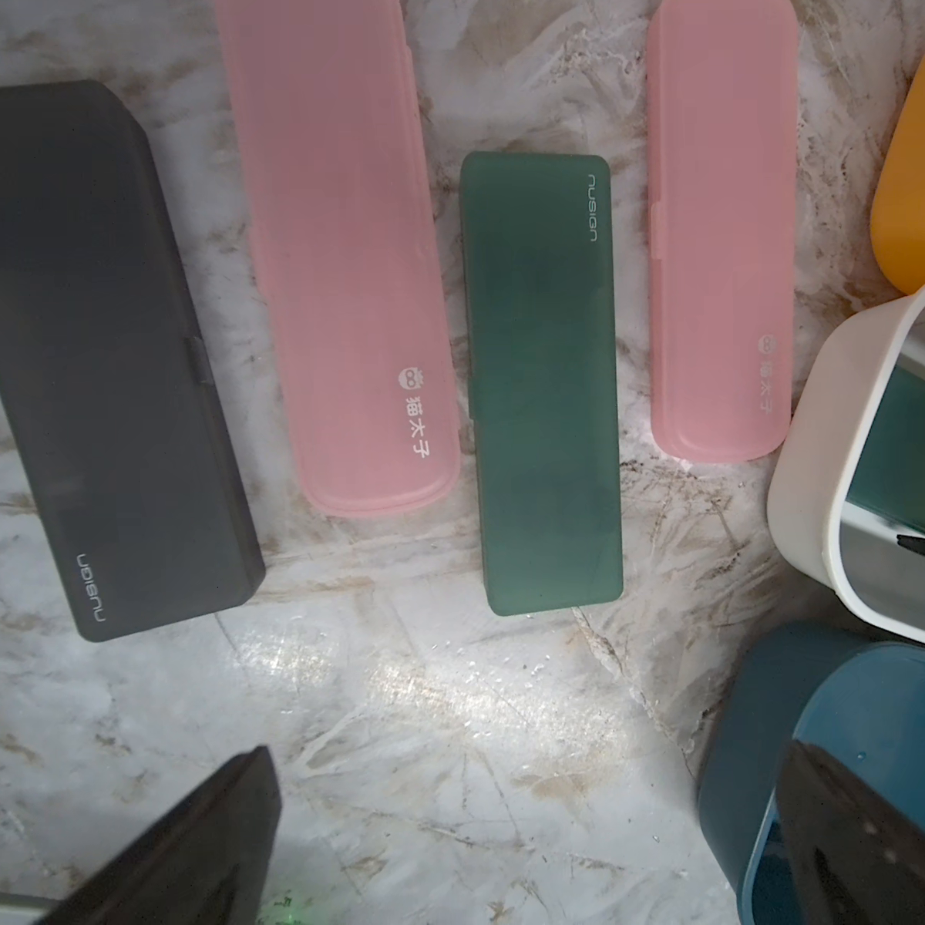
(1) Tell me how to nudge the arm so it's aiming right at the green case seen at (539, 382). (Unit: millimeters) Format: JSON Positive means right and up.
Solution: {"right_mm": 6, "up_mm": 17}
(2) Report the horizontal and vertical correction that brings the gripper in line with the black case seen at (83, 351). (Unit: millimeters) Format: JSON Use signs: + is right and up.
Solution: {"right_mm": -170, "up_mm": 40}
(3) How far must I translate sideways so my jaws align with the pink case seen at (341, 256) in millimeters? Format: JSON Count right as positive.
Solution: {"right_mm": -80}
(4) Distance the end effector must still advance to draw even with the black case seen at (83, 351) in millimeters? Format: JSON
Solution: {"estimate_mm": 137}
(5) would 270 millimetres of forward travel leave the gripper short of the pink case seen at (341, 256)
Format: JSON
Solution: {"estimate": false}
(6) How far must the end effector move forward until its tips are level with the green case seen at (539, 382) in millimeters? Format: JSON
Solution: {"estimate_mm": 171}
